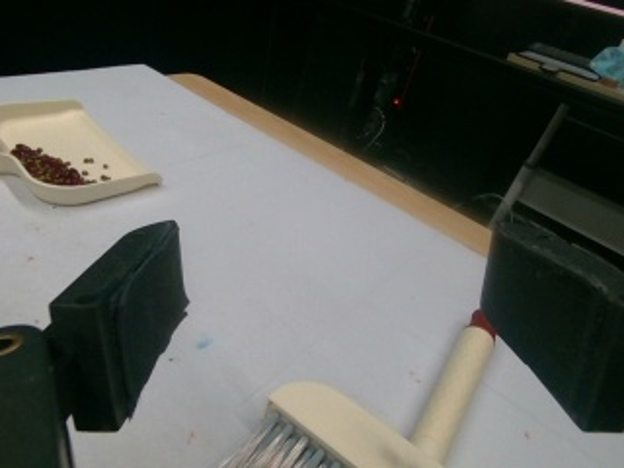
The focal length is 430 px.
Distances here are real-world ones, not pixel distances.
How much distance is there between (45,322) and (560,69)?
3.979 ft

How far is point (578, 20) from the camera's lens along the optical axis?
1439 millimetres

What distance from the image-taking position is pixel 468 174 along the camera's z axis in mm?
1787

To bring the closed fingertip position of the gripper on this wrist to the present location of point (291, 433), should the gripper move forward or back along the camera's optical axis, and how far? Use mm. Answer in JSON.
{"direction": "forward", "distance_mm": 100}

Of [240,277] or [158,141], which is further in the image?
[158,141]

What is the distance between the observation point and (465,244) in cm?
46.6

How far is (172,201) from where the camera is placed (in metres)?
0.378

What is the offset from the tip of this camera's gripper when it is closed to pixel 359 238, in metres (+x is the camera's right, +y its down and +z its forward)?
(0.039, -0.002, 0.284)

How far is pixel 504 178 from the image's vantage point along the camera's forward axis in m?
1.656

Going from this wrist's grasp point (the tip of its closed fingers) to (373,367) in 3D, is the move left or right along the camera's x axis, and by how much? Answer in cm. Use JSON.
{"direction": "right", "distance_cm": 3.5}

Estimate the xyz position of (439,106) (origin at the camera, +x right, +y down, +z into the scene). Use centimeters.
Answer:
(55.1, -55.3, 184.7)

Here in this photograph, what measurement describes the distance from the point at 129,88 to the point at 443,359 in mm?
511

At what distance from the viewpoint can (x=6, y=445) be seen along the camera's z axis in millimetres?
45

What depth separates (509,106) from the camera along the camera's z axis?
1582 millimetres

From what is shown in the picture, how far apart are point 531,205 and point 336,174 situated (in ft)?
4.413

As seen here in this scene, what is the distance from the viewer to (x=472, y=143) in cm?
174.0

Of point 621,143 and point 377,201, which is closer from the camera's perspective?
point 377,201

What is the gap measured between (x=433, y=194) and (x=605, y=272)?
195.4cm

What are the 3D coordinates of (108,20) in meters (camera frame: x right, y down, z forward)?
(-0.574, -0.602, 1.168)

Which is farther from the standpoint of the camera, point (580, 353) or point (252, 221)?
point (252, 221)

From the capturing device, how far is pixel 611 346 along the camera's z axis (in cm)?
6.7

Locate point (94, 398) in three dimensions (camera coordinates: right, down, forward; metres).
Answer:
(-0.035, 0.026, 0.067)

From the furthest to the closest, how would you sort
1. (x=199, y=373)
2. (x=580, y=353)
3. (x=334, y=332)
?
1. (x=334, y=332)
2. (x=199, y=373)
3. (x=580, y=353)

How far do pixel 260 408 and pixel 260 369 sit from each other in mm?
26

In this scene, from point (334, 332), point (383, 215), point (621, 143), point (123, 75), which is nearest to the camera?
point (334, 332)

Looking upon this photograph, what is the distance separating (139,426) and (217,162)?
0.967ft

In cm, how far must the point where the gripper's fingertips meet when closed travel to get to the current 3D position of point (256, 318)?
19.1
